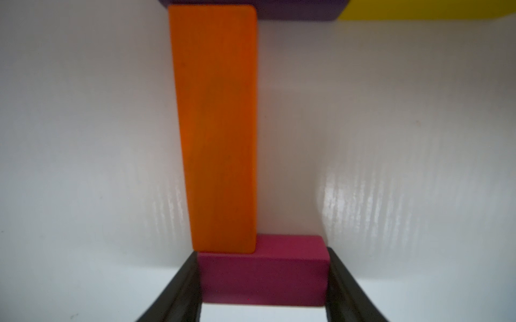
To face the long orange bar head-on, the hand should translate 1.7 centimeters left and 9.6 centimeters up.
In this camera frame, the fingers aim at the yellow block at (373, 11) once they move up.
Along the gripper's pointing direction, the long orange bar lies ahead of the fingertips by 0.9 centimeters.
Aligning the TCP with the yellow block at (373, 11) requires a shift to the right.
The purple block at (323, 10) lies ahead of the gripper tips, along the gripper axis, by 1.6 centimeters.
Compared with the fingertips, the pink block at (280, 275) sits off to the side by 0.9 centimeters right.
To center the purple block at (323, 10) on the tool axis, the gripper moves 2.2 centimeters right and 10.3 centimeters up.
